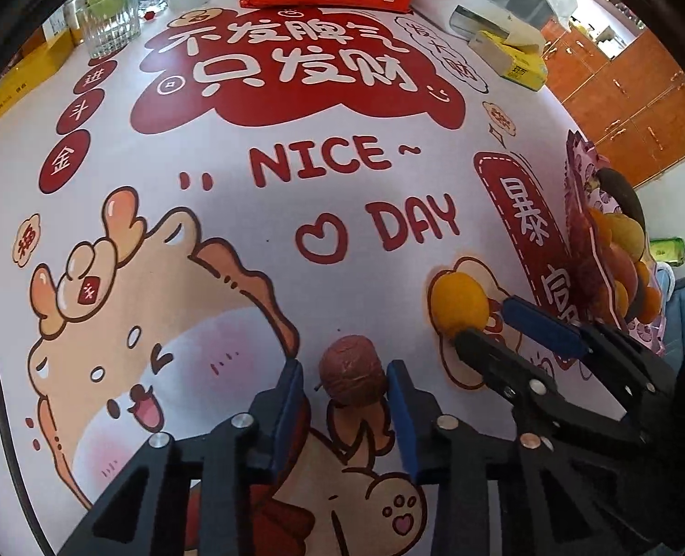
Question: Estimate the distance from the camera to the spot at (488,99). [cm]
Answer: 27.5 cm.

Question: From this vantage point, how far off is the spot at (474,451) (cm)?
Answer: Close to 6.0 cm.

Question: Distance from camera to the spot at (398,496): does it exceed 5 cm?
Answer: Yes

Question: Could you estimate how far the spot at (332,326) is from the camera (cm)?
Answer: It's 14.0 cm away.

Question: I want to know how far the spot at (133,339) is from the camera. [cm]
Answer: 11.1 cm from the camera.

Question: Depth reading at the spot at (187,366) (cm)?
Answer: I'd estimate 11.5 cm.

